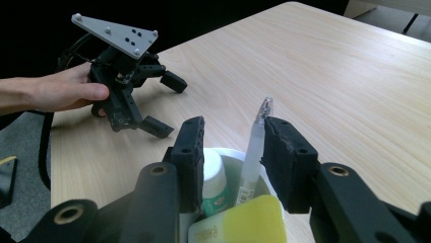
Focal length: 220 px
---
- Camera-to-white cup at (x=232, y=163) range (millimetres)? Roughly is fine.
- Close to 159 millimetres.
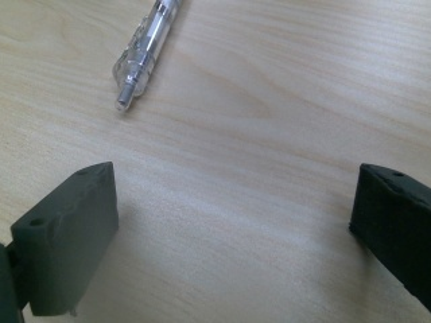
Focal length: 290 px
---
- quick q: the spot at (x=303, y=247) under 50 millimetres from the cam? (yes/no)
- No
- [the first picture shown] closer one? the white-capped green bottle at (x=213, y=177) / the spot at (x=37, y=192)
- Closer: the white-capped green bottle at (x=213, y=177)
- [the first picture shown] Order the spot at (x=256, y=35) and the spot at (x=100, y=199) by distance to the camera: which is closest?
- The spot at (x=100, y=199), I think.
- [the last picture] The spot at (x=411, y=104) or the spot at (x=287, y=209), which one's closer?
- the spot at (x=287, y=209)
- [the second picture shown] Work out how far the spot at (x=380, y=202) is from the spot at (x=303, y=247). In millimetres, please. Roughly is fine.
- Around 32 millimetres.
